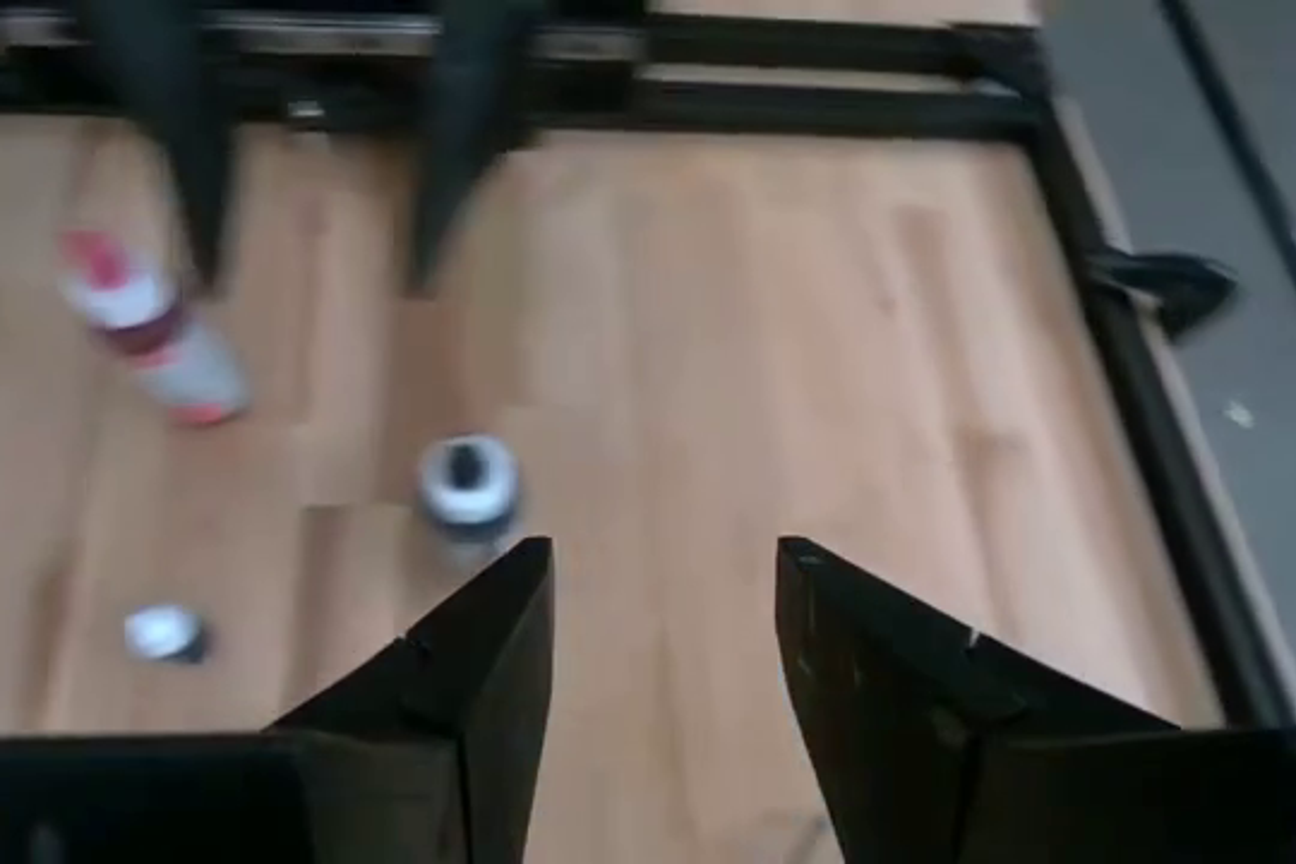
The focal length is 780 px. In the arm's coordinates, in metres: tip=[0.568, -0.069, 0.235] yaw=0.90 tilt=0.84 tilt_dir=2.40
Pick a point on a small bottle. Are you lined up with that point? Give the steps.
Small bottle: at (130, 301)
Where the gripper would land, going straight down: (583, 742)
Gap right in the image ≈ -0.167 m
Gap up in the image ≈ 0.130 m
Image right, in the arm's axes = (cos(yaw), sin(yaw)) = (cos(0.90), sin(0.90)) = (0.622, 0.783)
Image up, in the arm's axes = (-sin(yaw), cos(yaw)) = (-0.783, 0.622)
Move = gap right × image right + gap up × image up = -0.167 × (0.622, 0.783) + 0.130 × (-0.783, 0.622) = (-0.206, -0.050) m
Target = tip + move = (0.568, -0.069) + (-0.206, -0.050) = (0.362, -0.119) m
Distance to move = √((-0.206)² + (-0.050)²) = 0.212 m
Lined up (within 0.02 m)? 0.212 ≥ 0.02, so no
